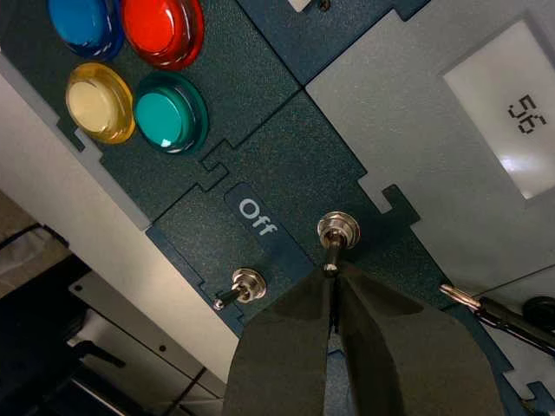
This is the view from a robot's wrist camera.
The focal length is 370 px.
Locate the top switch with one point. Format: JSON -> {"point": [336, 238]}
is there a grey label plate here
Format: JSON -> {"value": true}
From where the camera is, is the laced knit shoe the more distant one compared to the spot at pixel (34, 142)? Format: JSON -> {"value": null}
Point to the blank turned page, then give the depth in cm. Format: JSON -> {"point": null, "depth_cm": null}
